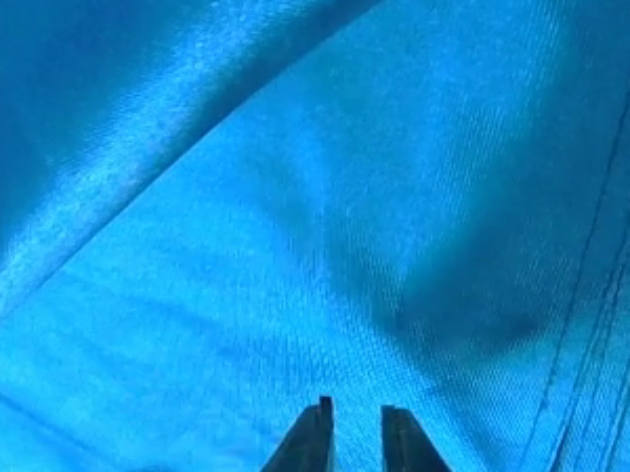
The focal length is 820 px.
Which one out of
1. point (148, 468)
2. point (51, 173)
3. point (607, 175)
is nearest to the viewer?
point (607, 175)

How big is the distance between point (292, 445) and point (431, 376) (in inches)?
1.62

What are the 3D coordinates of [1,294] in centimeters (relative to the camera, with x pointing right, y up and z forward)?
(-6.2, -1.2, 16.7)

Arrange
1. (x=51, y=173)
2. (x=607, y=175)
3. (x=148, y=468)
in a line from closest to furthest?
(x=607, y=175), (x=51, y=173), (x=148, y=468)

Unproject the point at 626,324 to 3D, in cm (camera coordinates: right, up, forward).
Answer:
(5.1, -1.4, 13.1)

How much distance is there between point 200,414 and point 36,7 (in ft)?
0.34

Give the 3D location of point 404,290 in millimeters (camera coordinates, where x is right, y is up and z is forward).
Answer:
(16, -10, 142)

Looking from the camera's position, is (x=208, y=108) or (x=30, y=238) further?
(x=30, y=238)

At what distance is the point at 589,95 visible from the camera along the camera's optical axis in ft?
0.35

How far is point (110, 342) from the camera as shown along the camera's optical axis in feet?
0.61

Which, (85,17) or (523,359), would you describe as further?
(523,359)

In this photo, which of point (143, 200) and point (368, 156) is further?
point (143, 200)

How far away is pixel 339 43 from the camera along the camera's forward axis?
11.5 cm

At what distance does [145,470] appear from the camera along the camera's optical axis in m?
0.22

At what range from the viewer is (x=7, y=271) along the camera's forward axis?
0.16 m

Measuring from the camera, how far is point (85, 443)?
22.1 centimetres

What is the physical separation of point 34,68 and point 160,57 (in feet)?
0.08

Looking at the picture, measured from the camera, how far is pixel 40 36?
12.8 centimetres

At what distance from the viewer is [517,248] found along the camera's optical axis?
128mm

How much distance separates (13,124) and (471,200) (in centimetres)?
7.6

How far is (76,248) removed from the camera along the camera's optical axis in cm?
15.5

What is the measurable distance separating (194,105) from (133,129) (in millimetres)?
11

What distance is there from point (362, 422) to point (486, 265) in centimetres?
5.6
